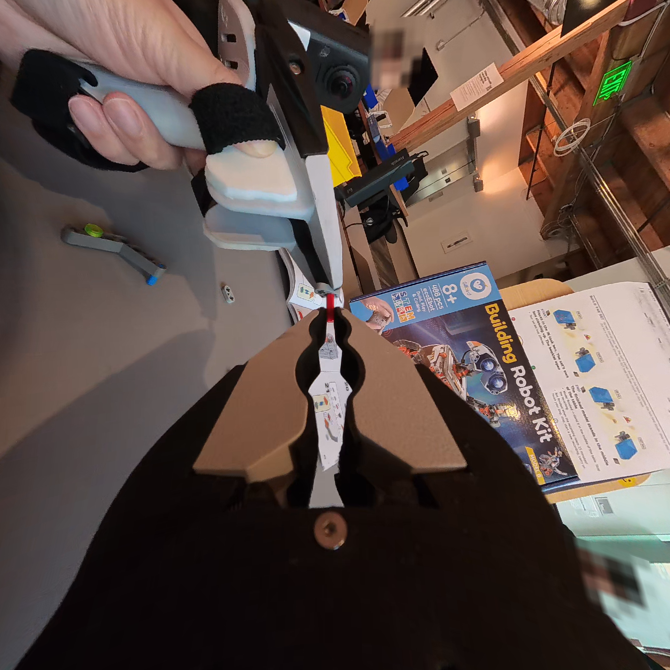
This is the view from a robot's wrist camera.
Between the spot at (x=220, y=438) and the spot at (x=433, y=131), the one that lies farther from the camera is the spot at (x=433, y=131).
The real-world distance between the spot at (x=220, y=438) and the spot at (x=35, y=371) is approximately 121 mm.
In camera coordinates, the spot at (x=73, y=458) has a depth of 129 mm.
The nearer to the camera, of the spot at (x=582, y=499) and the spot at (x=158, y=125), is the spot at (x=158, y=125).
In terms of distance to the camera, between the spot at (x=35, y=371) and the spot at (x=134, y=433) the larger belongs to the spot at (x=134, y=433).
